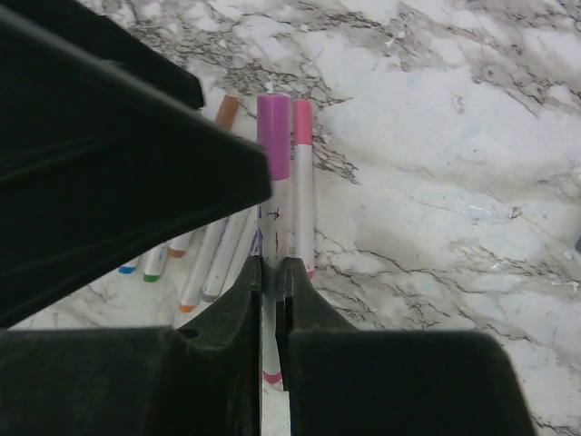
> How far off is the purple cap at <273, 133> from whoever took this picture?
12.9 cm
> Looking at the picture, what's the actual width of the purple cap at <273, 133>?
1.2 cm
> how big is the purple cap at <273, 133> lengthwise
3.0 cm
